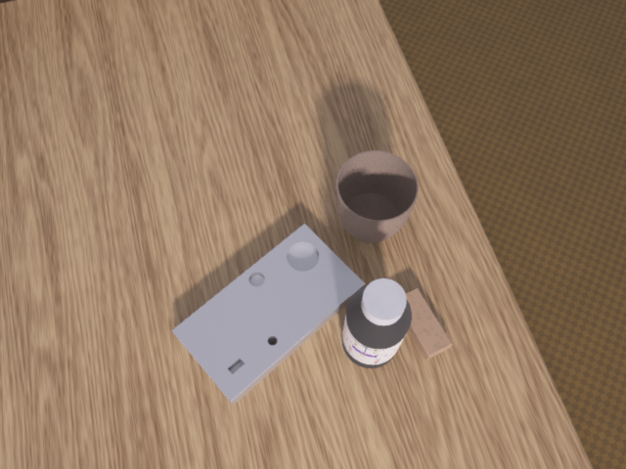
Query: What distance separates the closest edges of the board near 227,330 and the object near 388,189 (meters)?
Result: 0.023
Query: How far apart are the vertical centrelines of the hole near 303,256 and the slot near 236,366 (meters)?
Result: 0.110
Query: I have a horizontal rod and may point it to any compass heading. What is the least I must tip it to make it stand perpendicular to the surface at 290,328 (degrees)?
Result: 90
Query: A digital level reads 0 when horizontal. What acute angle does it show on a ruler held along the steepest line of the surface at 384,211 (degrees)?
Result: 0
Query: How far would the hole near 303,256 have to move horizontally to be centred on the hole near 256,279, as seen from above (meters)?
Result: 0.045
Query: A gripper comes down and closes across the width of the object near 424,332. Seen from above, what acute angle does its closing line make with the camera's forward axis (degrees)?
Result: 63
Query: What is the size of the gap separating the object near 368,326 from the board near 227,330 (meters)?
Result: 0.012
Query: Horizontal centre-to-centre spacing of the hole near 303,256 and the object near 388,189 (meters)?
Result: 0.077
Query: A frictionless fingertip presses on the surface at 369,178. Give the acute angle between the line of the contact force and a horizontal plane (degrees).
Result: 10
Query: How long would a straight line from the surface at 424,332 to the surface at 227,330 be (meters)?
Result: 0.164
